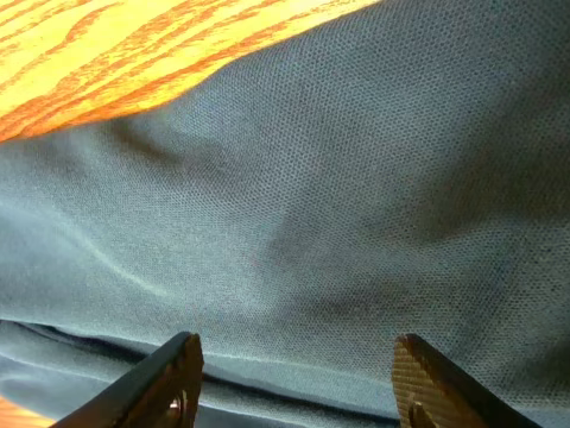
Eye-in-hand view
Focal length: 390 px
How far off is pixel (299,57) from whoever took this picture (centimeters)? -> 11.7 cm
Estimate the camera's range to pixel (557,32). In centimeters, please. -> 8.8 cm
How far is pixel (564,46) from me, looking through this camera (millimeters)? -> 89 mm
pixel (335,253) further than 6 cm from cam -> Yes
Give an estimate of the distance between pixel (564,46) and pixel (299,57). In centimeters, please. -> 6.9 cm
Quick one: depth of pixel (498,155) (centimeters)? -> 10.9 cm
